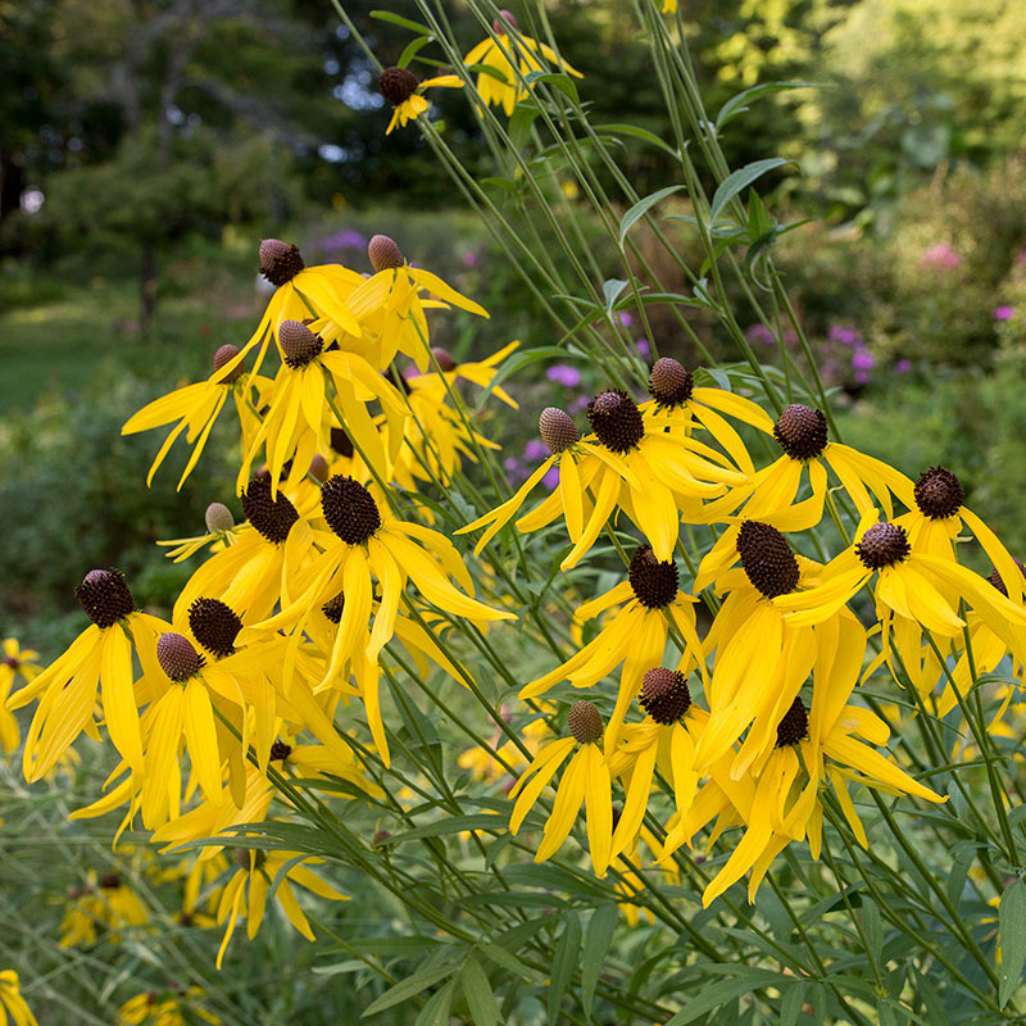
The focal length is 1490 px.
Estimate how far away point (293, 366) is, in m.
0.367
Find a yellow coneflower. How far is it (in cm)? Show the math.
Pixel: (90, 675)
Edges: (33, 780), (123, 575)
Size in pixels = √((123 - 33)² + (780 - 575)²) = 224 px
Physical size ≈ 5.3 cm
Distance = focal length × physical size / size in pixels = 1490 × 5.3 / 224 = 35.3 cm
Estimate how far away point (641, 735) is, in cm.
35.8
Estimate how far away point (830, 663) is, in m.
0.314
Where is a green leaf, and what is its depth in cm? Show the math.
Pixel: (597, 950)
Edges: (585, 1013), (608, 904)
Size in pixels = √((608 - 585)² + (1013 - 904)²) = 111 px
Physical size ≈ 2.9 cm
Distance = focal length × physical size / size in pixels = 1490 × 2.9 / 111 = 38.9 cm
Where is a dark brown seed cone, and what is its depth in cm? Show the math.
Pixel: (767, 559)
Edges: (747, 521), (785, 594)
Size in pixels = √((785 - 747)² + (594 - 521)²) = 82 px
Physical size ≈ 1.8 cm
Distance = focal length × physical size / size in pixels = 1490 × 1.8 / 82 = 32.7 cm
